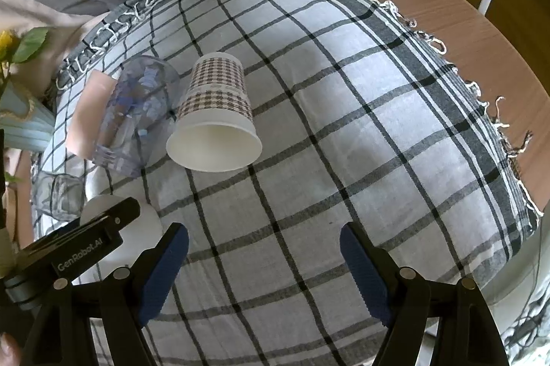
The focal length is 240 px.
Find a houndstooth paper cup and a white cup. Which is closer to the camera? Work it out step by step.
Houndstooth paper cup: at (214, 113), depth: about 15.5 cm
White cup: at (145, 221), depth: about 20.0 cm
Comparison: 15.5 < 20.0
Closer to the camera: houndstooth paper cup
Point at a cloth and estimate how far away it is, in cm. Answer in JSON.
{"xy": [337, 128], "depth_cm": 19.5}
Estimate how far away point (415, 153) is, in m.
0.17
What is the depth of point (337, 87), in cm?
20.6
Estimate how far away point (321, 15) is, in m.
0.24
